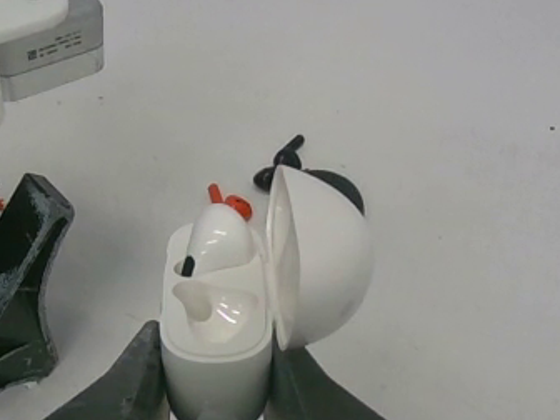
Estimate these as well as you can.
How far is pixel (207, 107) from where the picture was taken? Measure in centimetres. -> 41.6 cm
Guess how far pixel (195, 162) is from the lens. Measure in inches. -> 15.1 in
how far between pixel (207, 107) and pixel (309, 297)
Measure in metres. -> 0.323 m
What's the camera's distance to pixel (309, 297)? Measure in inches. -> 4.2 in
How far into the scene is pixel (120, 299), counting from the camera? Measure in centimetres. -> 32.1 cm
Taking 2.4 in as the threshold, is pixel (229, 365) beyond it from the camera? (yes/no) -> Yes
